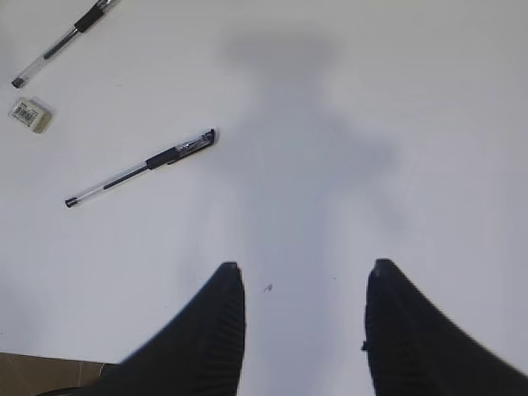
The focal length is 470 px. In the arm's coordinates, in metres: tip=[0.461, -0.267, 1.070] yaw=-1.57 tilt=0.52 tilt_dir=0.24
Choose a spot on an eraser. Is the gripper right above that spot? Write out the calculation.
Eraser: at (29, 114)
Spot straight below the gripper: (339, 231)
Error right in the image ~ -0.291 m
Error up in the image ~ 0.110 m
Image right, in the arm's axes = (cos(yaw), sin(yaw)) = (cos(-1.57), sin(-1.57)) = (0.001, -1.000)
Image up, in the arm's axes = (-sin(yaw), cos(yaw)) = (1.000, 0.001)
Move = error right * image right + error up * image up = -0.291 * (0.001, -1.000) + 0.110 * (1.000, 0.001) = (0.110, 0.291) m
Target = tip + move = (0.461, -0.267) + (0.110, 0.291) = (0.571, 0.024) m
Length of the move = sqrt(0.110**2 + 0.291**2) = 0.311 m
Lined up (within 0.02 m)? 0.311 >= 0.02, so no
